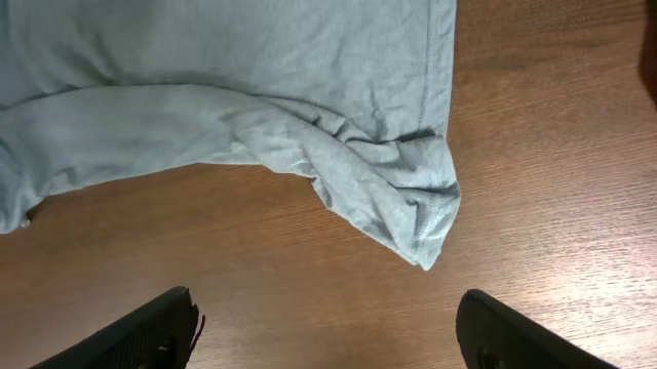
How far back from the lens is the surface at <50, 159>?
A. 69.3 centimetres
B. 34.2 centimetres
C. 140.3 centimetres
B
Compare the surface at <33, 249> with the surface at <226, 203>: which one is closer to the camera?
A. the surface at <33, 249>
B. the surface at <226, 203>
B
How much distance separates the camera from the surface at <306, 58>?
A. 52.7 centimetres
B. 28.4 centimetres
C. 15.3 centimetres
B
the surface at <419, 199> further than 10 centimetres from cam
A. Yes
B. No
A
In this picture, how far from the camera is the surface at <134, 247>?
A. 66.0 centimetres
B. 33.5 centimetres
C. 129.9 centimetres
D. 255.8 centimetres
B
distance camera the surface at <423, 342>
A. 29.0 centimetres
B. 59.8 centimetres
A
